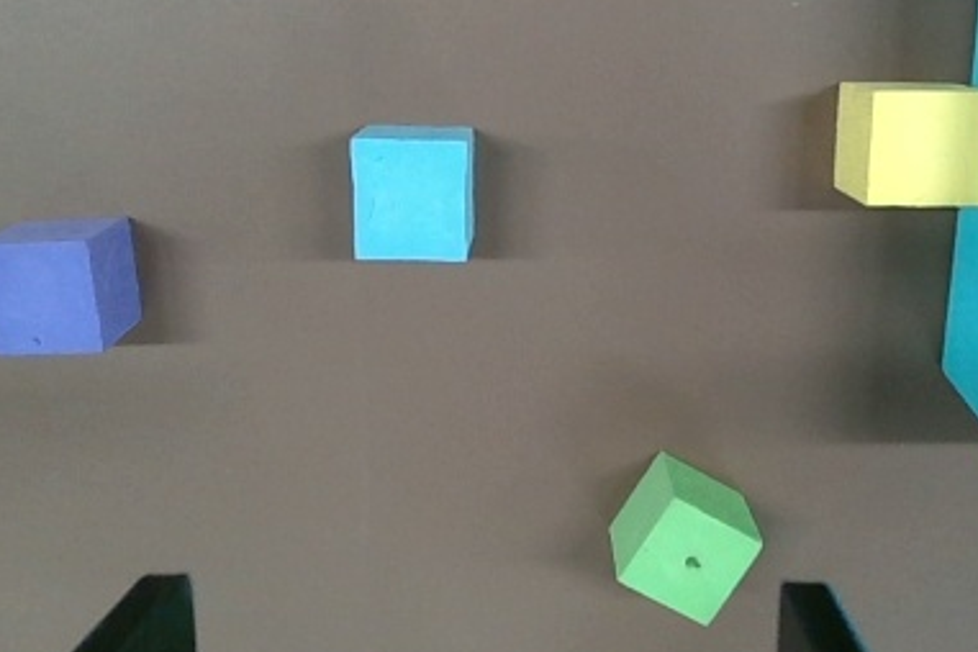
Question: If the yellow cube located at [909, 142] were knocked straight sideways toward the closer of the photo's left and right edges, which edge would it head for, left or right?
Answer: right

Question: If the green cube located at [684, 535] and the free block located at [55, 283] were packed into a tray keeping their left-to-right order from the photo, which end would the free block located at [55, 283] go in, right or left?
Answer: left

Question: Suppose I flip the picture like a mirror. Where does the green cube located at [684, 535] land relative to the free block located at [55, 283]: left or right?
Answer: left

